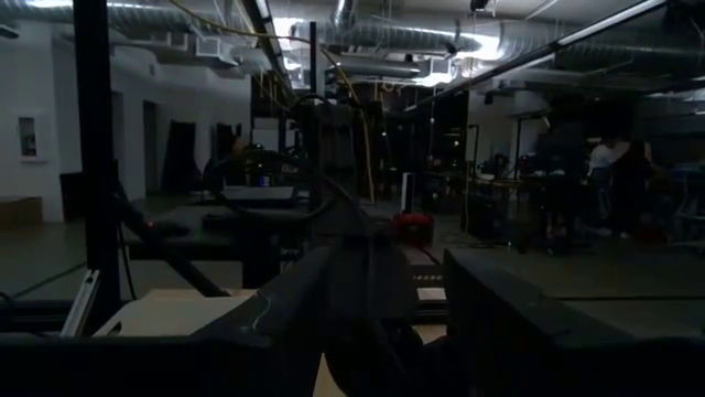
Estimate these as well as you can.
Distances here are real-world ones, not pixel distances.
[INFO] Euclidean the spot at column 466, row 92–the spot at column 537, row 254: 8 ft
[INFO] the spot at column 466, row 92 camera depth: 17 ft
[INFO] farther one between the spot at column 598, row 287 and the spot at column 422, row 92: the spot at column 422, row 92
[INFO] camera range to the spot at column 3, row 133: 14 ft
